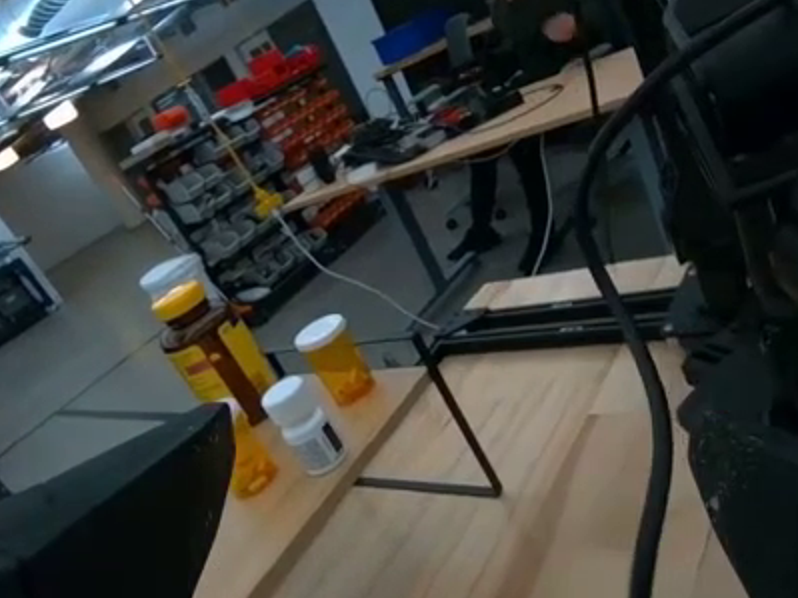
Relative to the TCP, is the round white cap at column 325, row 329 off to the right? True or false? -> False
Along the gripper's forward direction, how far do the fingertips have left to the round white cap at column 325, row 329? Use centimeters. -> 41 centimetres
Which horizontal and vertical shift centers the end effector on the small orange bottle at column 255, row 473? Use centimeters. -> Left by 13 centimetres / down by 22 centimetres
After going 20 centimetres forward, am I still short of the small orange bottle at column 255, row 473? True or false? -> True
